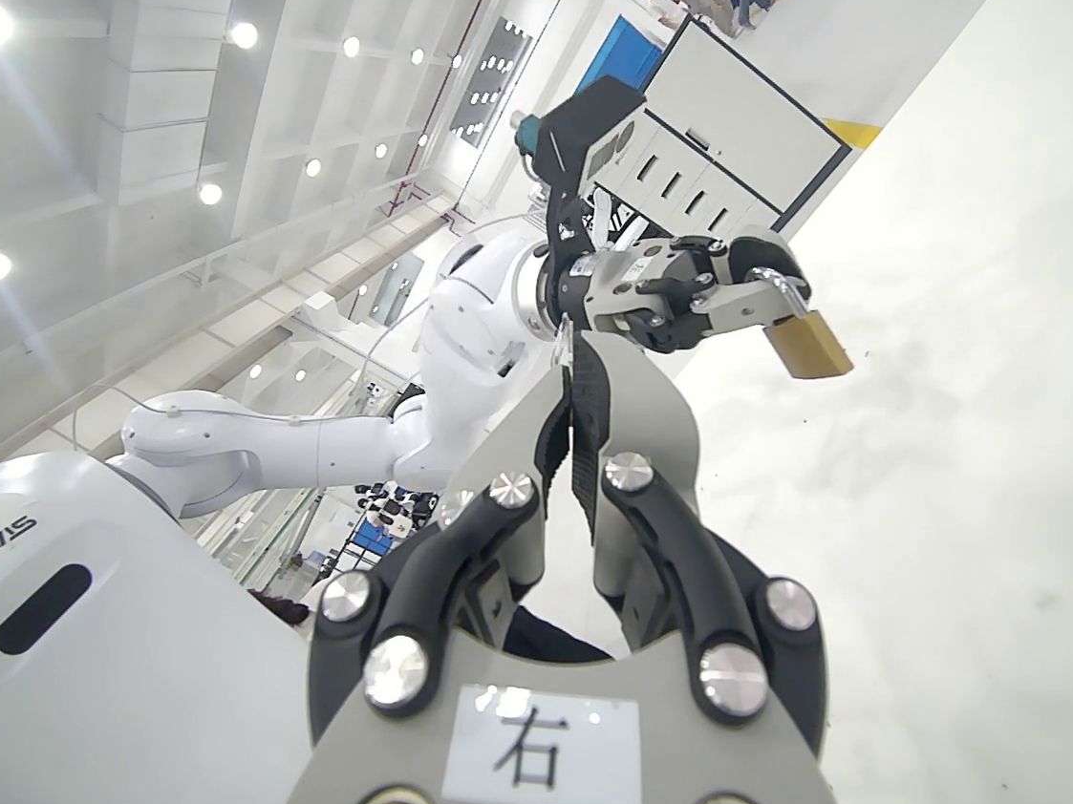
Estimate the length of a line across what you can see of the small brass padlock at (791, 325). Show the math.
Actual size ≈ 2.7 cm
Opposite edges: (769, 340), (815, 311)
Size in the image = √((815 - 769)² + (340 - 311)²) = 54 px
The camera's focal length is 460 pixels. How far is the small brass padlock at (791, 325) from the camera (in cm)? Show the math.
Distance from the camera = focal length · actual size / size in the image = 460 · 2.7 / 54 = 23.0 cm
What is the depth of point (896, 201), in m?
0.366
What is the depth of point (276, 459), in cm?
54.9
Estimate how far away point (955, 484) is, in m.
0.217
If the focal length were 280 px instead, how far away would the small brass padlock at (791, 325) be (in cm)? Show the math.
Distance from the camera = focal length · actual size / size in the image = 280 · 2.7 / 54 = 14.0 cm
